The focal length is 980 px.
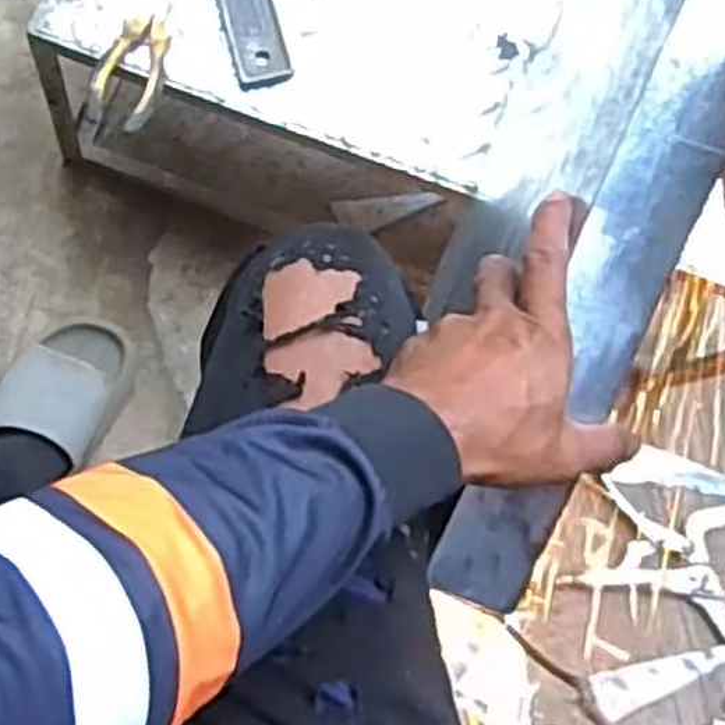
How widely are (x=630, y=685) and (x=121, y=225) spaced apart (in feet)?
2.199

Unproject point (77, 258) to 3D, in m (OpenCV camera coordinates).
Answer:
(-0.305, -0.110, 1.009)

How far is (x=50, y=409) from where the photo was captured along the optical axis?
92.6 centimetres

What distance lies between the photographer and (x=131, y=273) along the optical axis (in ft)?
3.321

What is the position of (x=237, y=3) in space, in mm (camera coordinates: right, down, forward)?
(-98, -287, 749)

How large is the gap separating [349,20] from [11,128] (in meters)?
0.434

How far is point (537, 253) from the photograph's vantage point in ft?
1.711

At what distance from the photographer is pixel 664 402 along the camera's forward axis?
44.67 inches

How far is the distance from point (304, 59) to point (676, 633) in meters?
0.665

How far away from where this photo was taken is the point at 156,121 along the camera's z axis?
101.6cm

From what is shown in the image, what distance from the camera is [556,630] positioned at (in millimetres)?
1029

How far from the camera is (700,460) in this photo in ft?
3.735

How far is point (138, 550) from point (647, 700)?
811 mm

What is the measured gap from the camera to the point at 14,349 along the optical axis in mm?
971

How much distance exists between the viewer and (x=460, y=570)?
554 mm

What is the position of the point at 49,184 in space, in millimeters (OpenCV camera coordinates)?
(-338, -191, 1003)

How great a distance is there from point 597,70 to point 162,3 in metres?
0.335

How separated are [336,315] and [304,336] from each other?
2.0 centimetres
